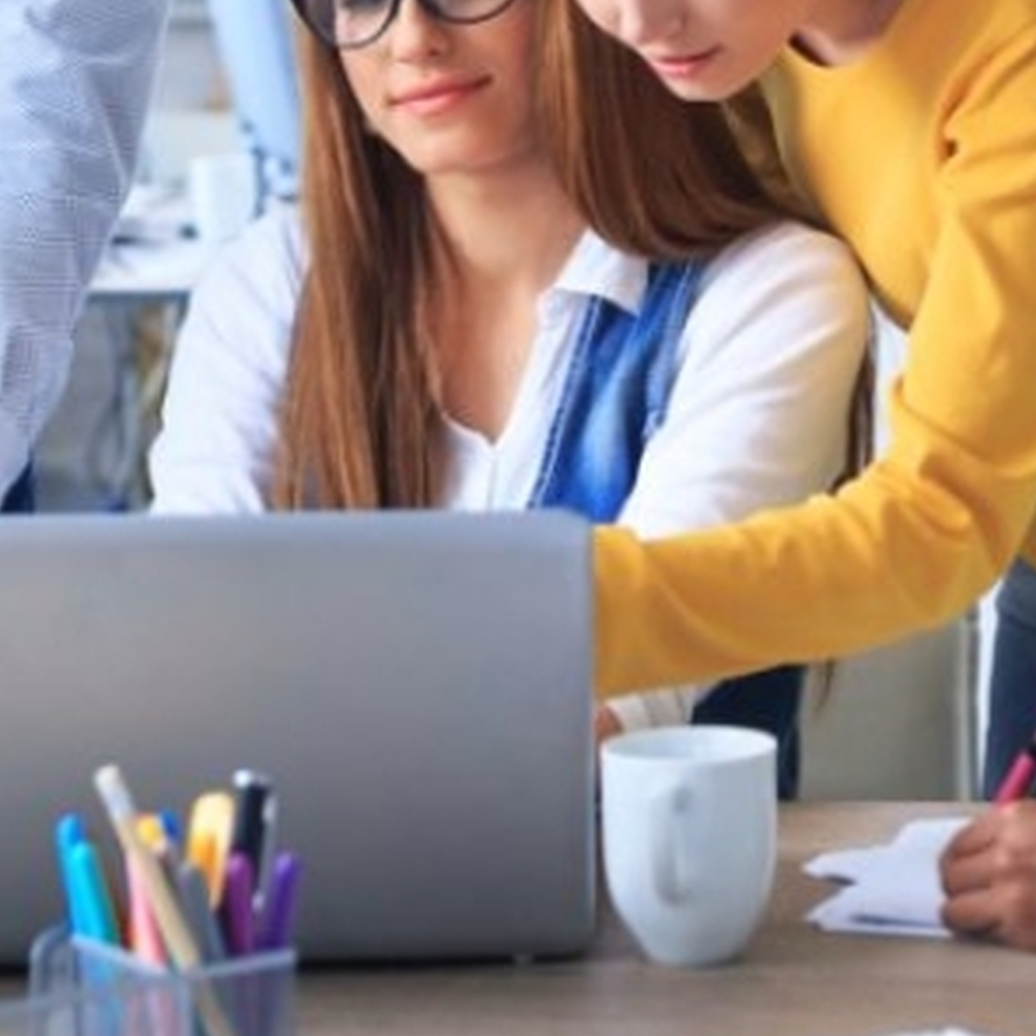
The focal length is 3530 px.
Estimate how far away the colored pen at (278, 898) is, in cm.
129.3
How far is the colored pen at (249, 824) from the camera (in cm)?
129.7
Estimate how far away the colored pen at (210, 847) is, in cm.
130.5
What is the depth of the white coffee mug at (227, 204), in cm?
556.2
